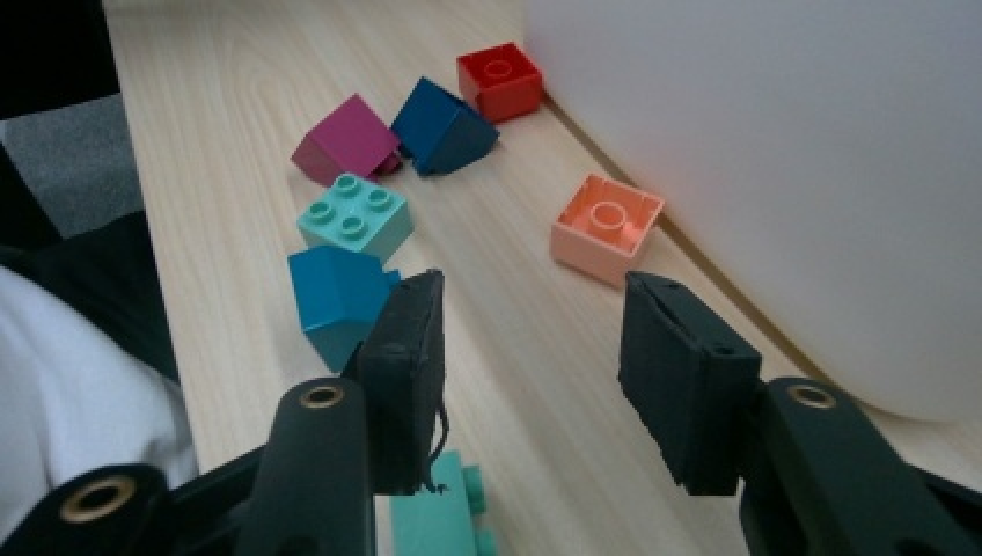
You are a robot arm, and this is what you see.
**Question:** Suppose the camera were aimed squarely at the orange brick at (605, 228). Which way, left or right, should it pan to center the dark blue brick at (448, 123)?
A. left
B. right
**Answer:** A

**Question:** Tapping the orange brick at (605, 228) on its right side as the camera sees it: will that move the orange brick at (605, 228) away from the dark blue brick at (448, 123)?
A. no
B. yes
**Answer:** A

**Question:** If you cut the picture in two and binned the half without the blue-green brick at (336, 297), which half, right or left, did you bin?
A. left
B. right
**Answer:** B

